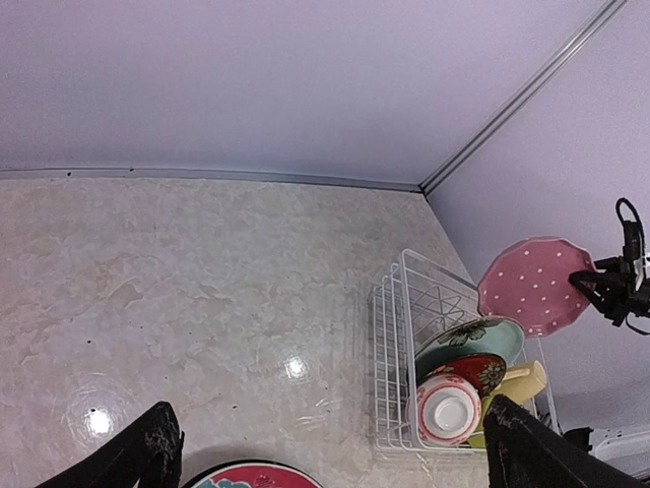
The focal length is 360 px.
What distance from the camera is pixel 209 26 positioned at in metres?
0.377

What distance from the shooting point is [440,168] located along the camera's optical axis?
0.969 metres

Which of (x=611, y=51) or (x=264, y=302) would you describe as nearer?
(x=264, y=302)

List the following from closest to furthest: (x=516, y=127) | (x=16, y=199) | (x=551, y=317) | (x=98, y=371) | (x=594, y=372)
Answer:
(x=98, y=371)
(x=16, y=199)
(x=551, y=317)
(x=594, y=372)
(x=516, y=127)

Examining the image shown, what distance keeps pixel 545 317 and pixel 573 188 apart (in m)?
0.411

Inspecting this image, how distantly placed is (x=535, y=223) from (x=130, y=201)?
0.868m

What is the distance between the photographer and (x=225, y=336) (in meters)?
0.438

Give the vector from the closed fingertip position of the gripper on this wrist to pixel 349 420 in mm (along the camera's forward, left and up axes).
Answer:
(367, -32, -195)

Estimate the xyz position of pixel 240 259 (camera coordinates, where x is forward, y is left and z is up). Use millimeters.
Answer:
(518, 126, -22)

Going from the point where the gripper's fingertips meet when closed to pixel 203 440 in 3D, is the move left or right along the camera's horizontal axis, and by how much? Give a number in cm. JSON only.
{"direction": "left", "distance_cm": 13.8}

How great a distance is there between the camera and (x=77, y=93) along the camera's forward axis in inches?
14.16

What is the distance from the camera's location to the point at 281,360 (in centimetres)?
46.1

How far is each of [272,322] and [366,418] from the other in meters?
0.194

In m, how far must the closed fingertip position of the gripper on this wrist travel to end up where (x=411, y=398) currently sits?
0.349

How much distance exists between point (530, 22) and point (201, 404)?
2.866ft

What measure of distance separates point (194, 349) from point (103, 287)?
13.7 cm

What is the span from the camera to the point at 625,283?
0.379 metres

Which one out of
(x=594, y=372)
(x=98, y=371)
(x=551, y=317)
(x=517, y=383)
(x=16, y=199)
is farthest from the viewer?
(x=594, y=372)

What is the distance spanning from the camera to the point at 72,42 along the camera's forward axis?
298 millimetres

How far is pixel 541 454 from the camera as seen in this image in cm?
6.1

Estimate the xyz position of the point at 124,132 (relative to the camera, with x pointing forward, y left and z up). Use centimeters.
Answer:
(45.5, 29.7, 16.5)

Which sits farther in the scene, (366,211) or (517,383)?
(366,211)

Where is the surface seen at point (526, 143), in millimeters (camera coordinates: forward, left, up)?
(792, -511, 257)

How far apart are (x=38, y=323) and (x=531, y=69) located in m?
1.048

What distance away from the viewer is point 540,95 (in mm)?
743

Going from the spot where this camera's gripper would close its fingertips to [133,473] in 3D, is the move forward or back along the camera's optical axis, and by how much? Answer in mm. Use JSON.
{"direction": "back", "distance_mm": 28}

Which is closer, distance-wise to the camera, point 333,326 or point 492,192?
point 333,326
